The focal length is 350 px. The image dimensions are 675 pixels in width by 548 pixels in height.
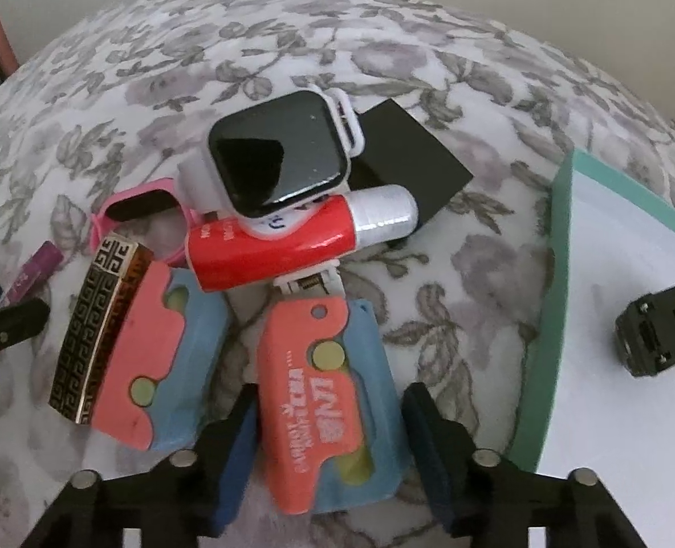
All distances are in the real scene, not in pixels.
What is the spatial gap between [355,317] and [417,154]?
0.070m

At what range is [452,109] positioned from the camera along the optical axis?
19.6 cm

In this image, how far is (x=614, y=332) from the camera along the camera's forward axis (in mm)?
125

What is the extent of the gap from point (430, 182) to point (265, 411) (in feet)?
0.332

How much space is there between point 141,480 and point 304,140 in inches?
3.86

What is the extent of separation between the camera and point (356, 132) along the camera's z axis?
0.339ft

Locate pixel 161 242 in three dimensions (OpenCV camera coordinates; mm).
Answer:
(-84, -16, 152)

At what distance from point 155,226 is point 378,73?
0.571 ft

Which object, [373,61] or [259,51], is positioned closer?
[373,61]

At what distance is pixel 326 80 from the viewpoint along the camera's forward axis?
0.211 m

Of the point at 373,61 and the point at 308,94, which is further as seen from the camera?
the point at 373,61

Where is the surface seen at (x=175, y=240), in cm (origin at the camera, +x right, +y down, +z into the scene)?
(-7.6, -1.7, 15.2)

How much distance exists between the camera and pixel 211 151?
8.6cm

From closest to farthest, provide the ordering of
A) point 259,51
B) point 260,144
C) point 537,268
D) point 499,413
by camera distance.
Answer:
point 260,144, point 499,413, point 537,268, point 259,51

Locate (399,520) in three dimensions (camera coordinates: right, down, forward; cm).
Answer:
(2.2, 8.5, 9.8)

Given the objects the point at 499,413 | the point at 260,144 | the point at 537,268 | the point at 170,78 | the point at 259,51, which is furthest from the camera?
the point at 259,51

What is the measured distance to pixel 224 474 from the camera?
6.9 cm

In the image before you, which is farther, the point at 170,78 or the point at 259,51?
the point at 259,51

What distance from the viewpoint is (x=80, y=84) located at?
258 mm

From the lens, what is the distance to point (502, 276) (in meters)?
0.143

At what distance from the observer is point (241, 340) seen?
130 millimetres

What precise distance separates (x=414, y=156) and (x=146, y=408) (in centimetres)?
13.6

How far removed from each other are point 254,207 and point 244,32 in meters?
0.282
